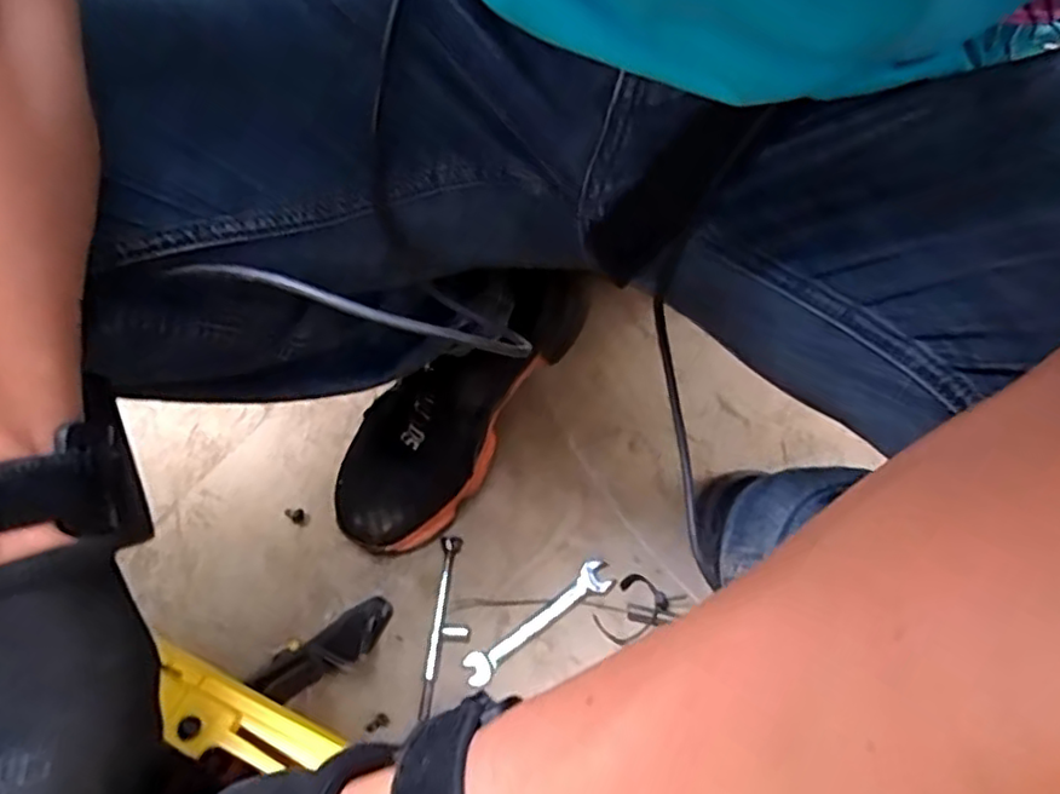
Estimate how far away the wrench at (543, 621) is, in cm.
55.5
